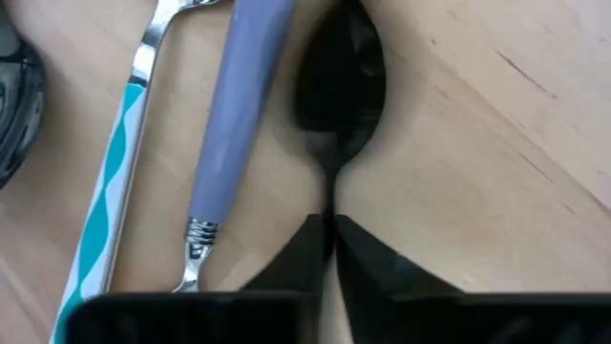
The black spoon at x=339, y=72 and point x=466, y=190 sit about 2.3 inches from each other.
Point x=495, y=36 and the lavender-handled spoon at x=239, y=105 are 3.3 inches apart.
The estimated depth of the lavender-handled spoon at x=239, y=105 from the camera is 3.9 inches.
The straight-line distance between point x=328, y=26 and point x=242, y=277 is 3.6 inches.
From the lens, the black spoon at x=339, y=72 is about 4.0 inches away.
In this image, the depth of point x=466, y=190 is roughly 4.2 inches.
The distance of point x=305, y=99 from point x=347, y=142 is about 0.8 inches.
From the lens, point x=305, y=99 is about 4.1 inches away.
